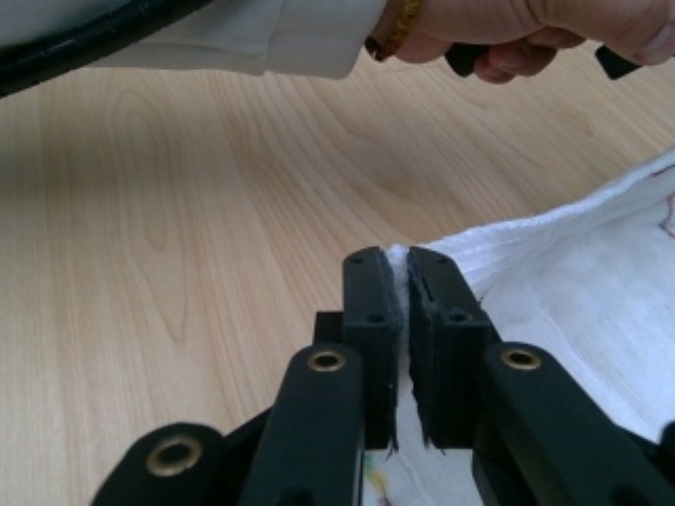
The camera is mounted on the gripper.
### Who is nearer to the camera, the spot at column 395, row 138 or the spot at column 41, row 254?
Looks like the spot at column 41, row 254.

### distance from camera to the spot at column 85, row 268 in millimetres? Roughly is fine.
It's 199 mm away.

### distance camera the spot at column 24, row 342
Give it in millimetres. Roughly is fine.
Somewhere near 177 mm.

### What distance separates the spot at column 81, row 43 from the camera in millimetres? Roughly is fine.
The camera is 152 mm from the spot at column 81, row 43.

### Need depth of the spot at column 321, row 121 from the camera. Give it in millimetres. Roughly is fine.
That's 282 mm.

### Looking at this photo, what's the depth of the spot at column 36, row 117 in millimetres? Roughly is fine.
About 254 mm.

### Estimate how far the spot at column 41, row 254 lies from the spot at column 81, row 43 in the physical scene. Give it in millimetres. Roughly is fine.
About 95 mm.

